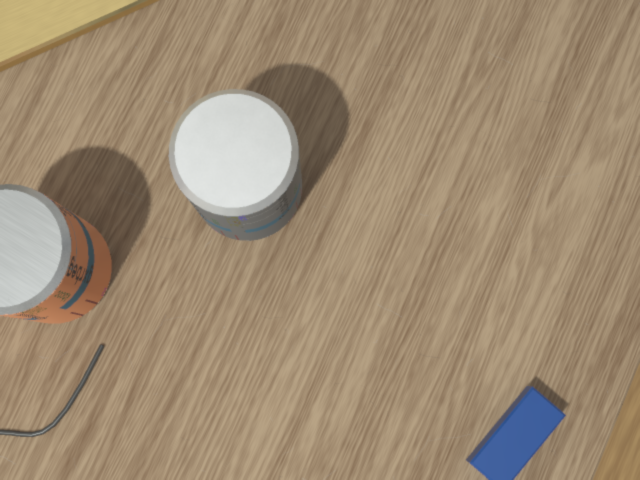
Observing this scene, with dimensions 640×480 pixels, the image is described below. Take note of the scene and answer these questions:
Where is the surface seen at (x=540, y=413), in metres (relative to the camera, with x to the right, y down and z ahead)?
(0.141, 0.111, 0.587)

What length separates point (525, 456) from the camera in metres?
0.583

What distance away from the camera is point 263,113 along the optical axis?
52.1 centimetres

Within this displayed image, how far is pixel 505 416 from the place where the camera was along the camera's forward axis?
1.948 ft

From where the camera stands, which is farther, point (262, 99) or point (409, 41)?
point (409, 41)

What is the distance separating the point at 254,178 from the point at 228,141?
0.085 ft

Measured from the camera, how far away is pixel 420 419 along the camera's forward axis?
1.988 feet

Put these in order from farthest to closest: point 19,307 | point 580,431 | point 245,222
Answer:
point 580,431 → point 245,222 → point 19,307

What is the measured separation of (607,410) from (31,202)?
387 millimetres

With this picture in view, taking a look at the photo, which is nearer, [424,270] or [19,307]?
[19,307]

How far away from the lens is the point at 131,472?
1.972ft

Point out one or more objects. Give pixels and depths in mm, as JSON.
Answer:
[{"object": "block", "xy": [516, 436], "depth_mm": 585}]

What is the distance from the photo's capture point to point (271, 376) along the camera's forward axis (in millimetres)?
610

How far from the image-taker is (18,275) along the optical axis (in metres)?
0.508

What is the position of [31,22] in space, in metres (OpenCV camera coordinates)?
(-0.198, -0.149, 0.631)

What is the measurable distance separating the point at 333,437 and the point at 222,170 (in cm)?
20.1

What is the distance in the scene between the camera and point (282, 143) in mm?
519

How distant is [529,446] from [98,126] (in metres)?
0.358
